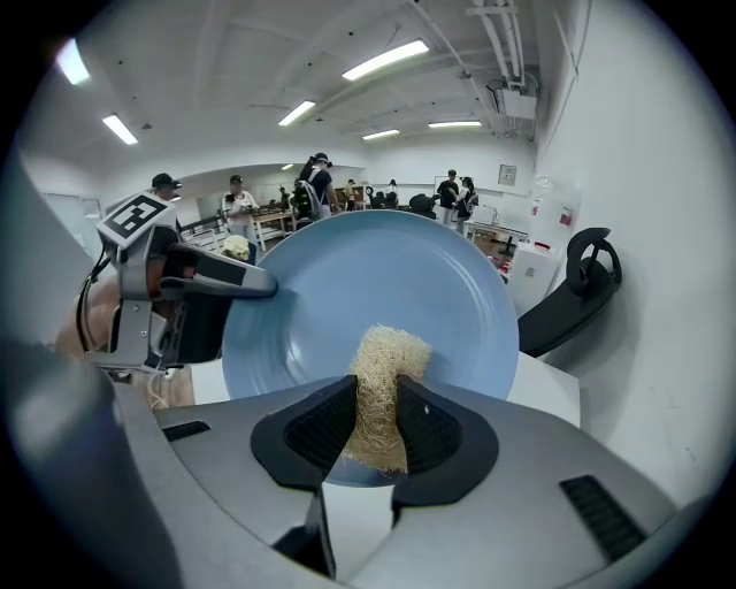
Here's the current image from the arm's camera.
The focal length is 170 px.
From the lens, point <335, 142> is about 174.8in away.
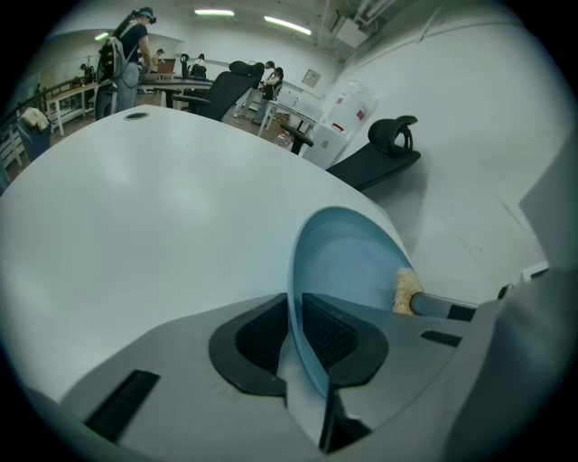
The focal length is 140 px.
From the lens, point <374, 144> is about 21.5in away.
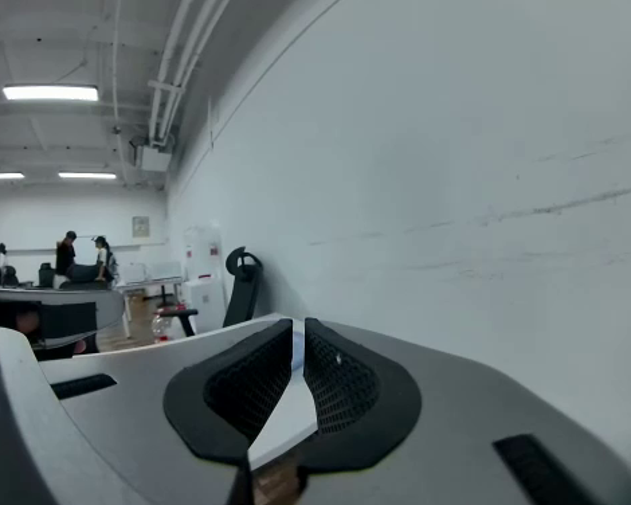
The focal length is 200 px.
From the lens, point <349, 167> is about 26.1in away.
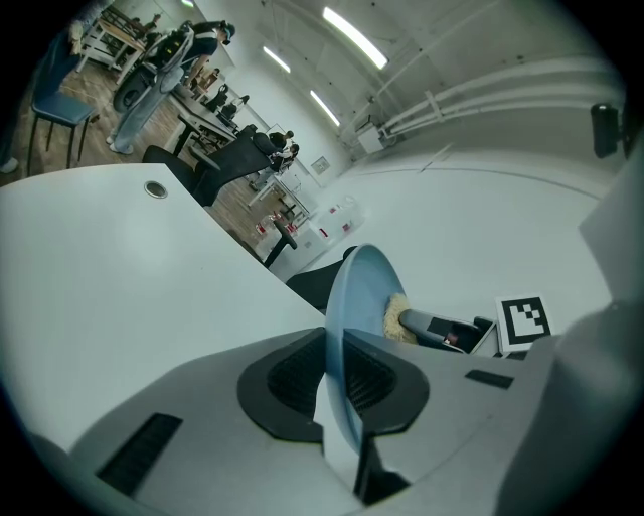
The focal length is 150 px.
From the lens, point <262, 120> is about 150.6in away.
